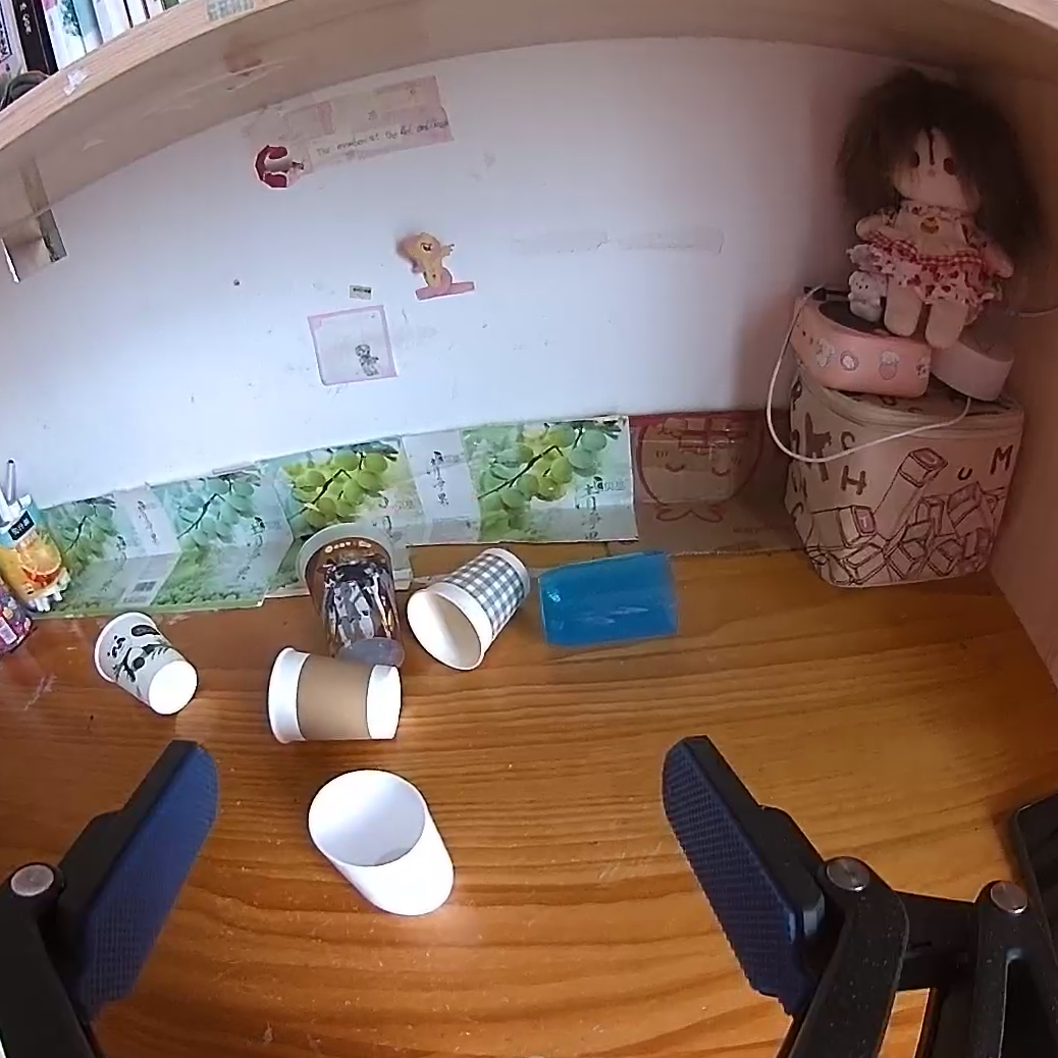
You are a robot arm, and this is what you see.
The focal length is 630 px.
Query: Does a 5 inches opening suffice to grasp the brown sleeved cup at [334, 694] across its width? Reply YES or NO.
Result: YES
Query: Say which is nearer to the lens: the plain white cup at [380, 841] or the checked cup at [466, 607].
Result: The plain white cup
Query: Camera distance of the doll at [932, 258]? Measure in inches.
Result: Approx. 12 inches
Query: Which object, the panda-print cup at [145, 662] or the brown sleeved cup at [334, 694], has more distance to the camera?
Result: The panda-print cup
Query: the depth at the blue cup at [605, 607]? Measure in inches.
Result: Approx. 18 inches
